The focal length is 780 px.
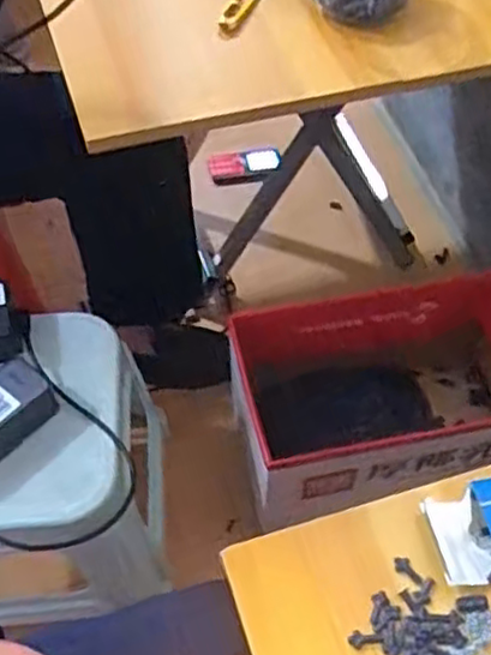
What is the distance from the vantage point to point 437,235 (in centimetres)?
144.3

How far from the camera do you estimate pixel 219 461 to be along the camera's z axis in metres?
1.03

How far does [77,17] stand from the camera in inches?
26.18

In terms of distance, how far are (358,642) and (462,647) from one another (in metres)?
0.06

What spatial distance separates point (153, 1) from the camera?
2.162 ft

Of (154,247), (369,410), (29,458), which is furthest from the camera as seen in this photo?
(369,410)

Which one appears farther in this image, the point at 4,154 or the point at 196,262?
the point at 196,262

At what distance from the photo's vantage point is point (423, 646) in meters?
0.43

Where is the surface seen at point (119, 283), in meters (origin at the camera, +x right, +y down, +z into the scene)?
(-0.165, -0.057, 1.054)

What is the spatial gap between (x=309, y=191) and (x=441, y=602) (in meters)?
0.93

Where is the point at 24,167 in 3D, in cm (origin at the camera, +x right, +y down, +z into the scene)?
(-25.7, -18.6, 94.9)

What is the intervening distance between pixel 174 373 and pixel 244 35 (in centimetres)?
48.1

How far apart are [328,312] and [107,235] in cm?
29.9

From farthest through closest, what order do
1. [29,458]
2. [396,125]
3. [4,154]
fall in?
[396,125] > [4,154] > [29,458]

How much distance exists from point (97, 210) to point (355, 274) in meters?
0.44

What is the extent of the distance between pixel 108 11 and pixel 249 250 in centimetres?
57.2

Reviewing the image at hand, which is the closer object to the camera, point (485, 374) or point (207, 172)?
point (485, 374)

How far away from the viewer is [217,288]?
122.3cm

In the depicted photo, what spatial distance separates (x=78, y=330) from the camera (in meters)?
0.88

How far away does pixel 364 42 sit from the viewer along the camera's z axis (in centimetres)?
78.0

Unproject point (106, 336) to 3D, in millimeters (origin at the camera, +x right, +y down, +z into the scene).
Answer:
(-154, 11, 883)

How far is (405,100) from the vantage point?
1.28 meters

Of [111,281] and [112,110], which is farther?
[111,281]
